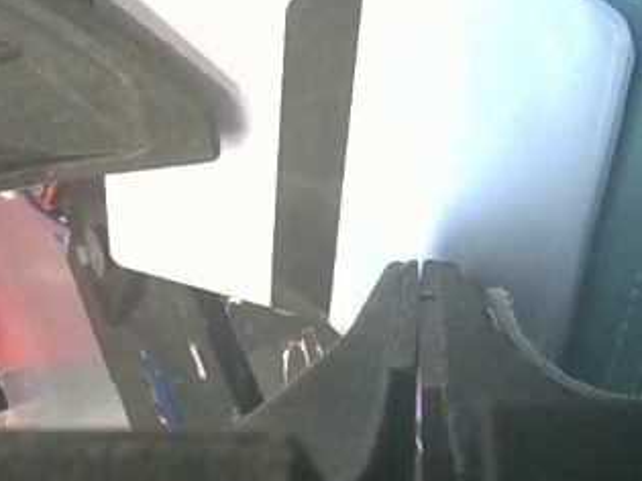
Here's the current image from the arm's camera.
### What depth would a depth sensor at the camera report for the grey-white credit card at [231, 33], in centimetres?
15.1cm.

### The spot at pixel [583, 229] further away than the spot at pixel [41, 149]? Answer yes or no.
No.

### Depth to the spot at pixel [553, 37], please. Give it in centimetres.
10.8cm.

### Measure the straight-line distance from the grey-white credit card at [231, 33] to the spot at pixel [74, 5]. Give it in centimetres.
2.6cm.

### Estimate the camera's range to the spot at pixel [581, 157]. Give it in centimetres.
11.0cm.

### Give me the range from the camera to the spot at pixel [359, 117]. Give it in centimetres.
14.8cm.

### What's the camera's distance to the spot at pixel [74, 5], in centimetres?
14.9cm.

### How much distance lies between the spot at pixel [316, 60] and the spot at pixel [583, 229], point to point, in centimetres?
5.6cm.

